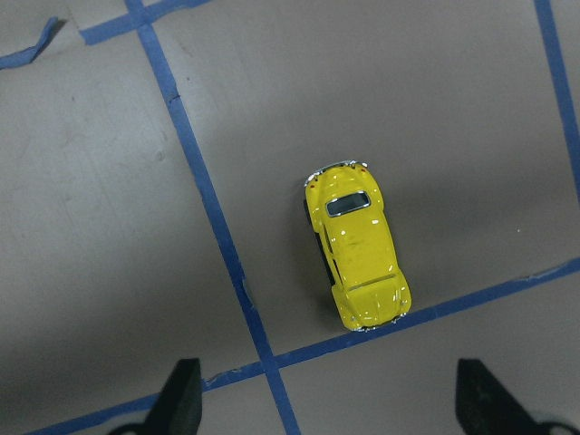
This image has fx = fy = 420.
Prompt: What gripper opening do I need for the yellow beetle car (mm)? Tell me briefly.
Response: My estimate is 41 millimetres.

Prompt: Can you tell how far the yellow beetle car is from the camera (mm)? Tell me briefly.
Response: Approximately 244 millimetres.

Prompt: How much length does the yellow beetle car have (mm)? Tell me briefly.
Response: 100 millimetres.

